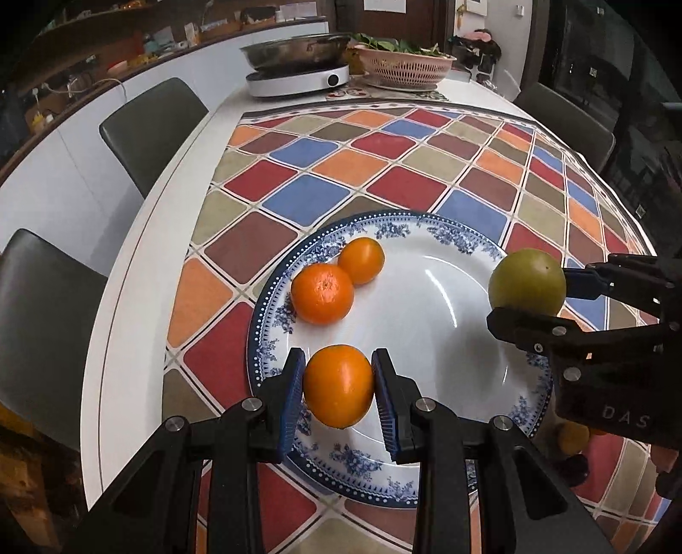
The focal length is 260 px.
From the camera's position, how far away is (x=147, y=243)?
23.9 cm

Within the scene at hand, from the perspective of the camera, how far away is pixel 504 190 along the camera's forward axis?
0.26 meters

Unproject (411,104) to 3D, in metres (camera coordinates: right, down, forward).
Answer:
(0.145, -0.364, 0.406)

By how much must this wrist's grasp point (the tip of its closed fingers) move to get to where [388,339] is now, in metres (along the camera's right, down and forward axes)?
(0.033, -0.002, 0.037)

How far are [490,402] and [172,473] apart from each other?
0.17 meters

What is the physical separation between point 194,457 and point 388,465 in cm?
10.4

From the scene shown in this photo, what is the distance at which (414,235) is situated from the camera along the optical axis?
20.5 centimetres

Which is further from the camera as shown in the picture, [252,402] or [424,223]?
[424,223]

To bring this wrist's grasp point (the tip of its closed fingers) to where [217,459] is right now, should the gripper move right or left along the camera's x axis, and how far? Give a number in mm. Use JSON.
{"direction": "left", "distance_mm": 32}

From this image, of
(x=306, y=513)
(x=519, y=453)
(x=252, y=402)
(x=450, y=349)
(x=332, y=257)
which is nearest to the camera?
(x=519, y=453)

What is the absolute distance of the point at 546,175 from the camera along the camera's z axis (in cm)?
28.4

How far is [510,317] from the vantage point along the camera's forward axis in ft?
0.37

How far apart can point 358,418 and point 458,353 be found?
9.1 cm

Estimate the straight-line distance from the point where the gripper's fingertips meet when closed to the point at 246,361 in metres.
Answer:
0.07

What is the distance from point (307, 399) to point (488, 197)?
10.84 inches

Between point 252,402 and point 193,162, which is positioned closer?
point 252,402

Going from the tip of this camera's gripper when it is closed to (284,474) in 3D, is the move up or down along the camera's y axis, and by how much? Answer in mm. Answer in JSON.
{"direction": "down", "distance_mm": 76}

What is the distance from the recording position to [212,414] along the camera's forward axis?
0.480ft

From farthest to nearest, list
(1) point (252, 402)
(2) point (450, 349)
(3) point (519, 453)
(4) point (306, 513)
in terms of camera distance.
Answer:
(2) point (450, 349), (4) point (306, 513), (1) point (252, 402), (3) point (519, 453)

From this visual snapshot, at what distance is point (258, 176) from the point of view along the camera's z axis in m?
0.28

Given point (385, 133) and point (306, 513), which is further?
point (385, 133)

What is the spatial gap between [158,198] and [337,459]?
0.38m

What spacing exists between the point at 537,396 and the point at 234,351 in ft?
0.70

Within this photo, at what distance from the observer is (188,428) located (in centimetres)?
6.6

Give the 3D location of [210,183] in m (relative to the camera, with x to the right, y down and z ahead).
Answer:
(-0.162, -0.135, 0.286)

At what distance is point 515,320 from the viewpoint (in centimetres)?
10.8

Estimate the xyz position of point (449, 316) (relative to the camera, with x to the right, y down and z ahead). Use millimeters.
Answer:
(78, 19, 173)
